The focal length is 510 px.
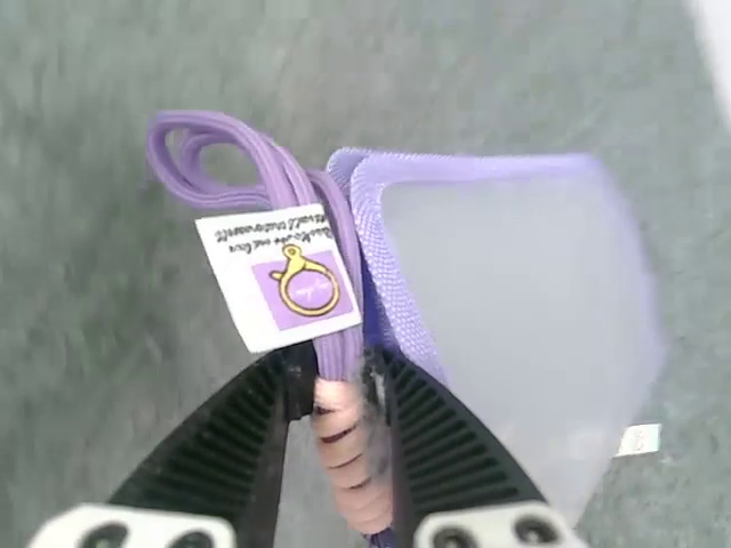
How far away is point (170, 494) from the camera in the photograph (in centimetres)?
7.9

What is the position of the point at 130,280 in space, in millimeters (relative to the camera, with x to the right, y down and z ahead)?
(-109, 2, 229)

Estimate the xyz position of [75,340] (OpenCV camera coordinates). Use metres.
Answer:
(-0.129, 0.028, 0.222)

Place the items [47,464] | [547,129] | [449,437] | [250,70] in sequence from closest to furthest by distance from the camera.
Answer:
[449,437] → [47,464] → [250,70] → [547,129]

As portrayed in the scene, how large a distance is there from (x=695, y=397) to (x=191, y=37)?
35.1 centimetres

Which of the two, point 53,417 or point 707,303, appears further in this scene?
point 707,303

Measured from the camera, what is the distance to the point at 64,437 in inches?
8.64

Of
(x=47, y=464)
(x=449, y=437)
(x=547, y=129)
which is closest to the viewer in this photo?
(x=449, y=437)

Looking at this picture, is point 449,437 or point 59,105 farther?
point 59,105

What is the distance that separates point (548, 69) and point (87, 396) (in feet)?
0.96

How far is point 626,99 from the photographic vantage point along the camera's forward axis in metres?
0.32

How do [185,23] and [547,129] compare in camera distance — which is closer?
[185,23]

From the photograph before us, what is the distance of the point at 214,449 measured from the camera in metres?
0.09

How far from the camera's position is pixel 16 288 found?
21.6 centimetres

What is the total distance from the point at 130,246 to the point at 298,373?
0.15 metres

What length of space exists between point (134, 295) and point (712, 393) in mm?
342

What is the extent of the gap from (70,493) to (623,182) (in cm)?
33.0

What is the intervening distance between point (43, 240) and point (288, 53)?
139 mm

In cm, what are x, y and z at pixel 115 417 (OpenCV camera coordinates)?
(-11.4, 6.2, 22.6)

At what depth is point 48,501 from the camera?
0.22 m

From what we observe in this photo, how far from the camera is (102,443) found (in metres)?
0.22

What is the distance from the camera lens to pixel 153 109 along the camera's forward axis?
233 millimetres

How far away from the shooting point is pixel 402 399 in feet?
0.36
